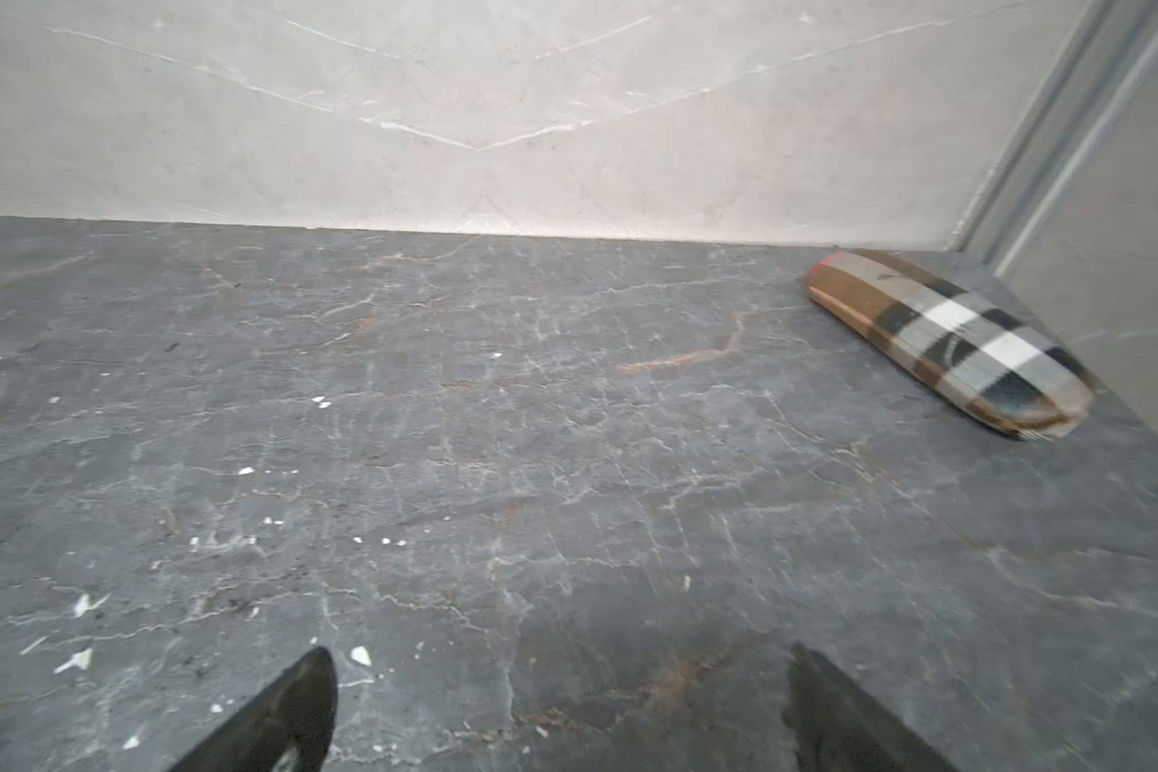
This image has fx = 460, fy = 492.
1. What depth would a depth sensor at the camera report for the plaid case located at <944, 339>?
Maybe 25.9 centimeters.
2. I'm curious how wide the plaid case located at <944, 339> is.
5.8 centimeters wide.
